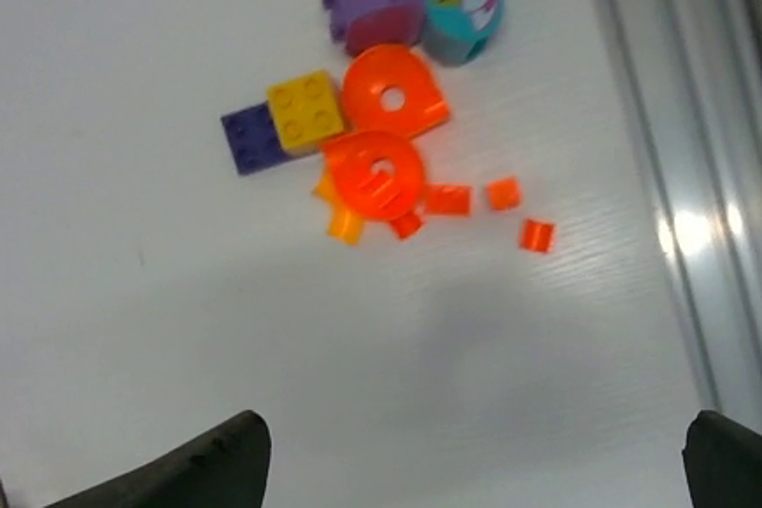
Is the small orange brick at pixel <447, 200> rightward of where the gripper currently is? Reply YES or NO.
NO

What's the distance between the gripper's fingertips and the small orange cube at pixel <536, 237>, in metres? Number only.
0.222

How far does the camera sit from the small orange brick at pixel <447, 200>, in metres? Number only.
0.355

